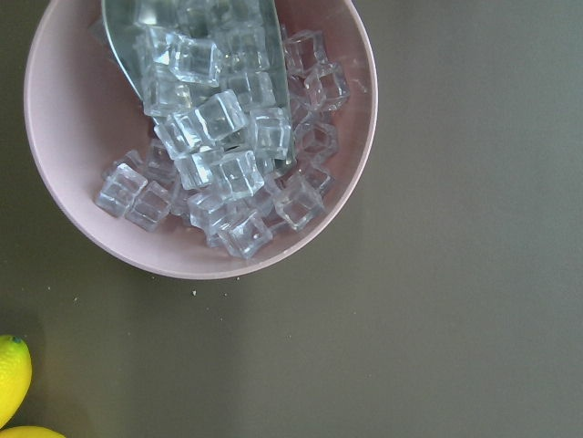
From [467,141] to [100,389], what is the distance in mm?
356

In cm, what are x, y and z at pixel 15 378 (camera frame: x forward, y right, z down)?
(31.2, -20.7, 11.9)

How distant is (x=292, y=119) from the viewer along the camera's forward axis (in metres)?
0.279

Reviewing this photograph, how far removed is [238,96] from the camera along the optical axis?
9.48 inches

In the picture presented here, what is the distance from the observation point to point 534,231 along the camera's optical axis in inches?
12.78

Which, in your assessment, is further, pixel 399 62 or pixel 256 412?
pixel 256 412

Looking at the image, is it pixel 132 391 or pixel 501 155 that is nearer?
pixel 501 155

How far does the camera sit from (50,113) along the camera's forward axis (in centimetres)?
25.2

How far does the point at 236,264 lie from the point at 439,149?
183 mm

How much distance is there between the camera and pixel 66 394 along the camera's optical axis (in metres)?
0.350

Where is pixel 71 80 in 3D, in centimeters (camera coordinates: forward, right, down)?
(26.4, -13.9, -8.6)

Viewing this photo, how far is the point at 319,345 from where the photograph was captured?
1.109 feet

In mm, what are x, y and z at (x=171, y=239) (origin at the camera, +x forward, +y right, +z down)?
(283, -81, 15)

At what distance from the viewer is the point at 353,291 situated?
0.334 m

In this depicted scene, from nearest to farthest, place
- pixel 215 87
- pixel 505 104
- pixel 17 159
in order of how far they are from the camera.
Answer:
pixel 215 87 < pixel 505 104 < pixel 17 159

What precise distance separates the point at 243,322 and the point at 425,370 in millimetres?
150

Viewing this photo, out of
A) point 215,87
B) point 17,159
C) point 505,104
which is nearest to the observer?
point 215,87

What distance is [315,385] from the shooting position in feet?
1.115

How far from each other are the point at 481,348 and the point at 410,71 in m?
0.222

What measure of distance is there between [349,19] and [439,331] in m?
0.238

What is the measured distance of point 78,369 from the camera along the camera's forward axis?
0.349 metres

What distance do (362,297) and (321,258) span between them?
0.044 metres

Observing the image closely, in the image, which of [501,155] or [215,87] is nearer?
[215,87]
